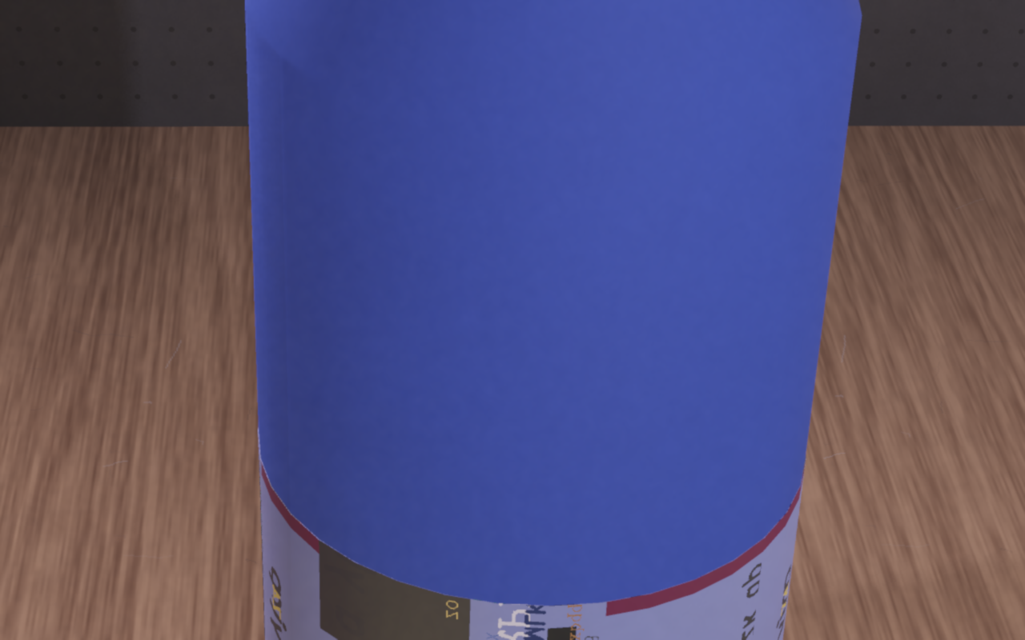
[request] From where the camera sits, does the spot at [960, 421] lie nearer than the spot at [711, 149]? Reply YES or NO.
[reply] NO
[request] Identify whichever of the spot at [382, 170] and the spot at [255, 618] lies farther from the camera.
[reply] the spot at [255, 618]
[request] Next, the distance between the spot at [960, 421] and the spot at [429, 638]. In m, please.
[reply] 0.337 metres
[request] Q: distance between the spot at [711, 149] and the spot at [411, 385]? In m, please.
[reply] 0.054 metres
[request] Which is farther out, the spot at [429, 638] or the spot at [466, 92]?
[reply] the spot at [429, 638]
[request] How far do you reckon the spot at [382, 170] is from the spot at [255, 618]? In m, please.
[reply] 0.284 metres
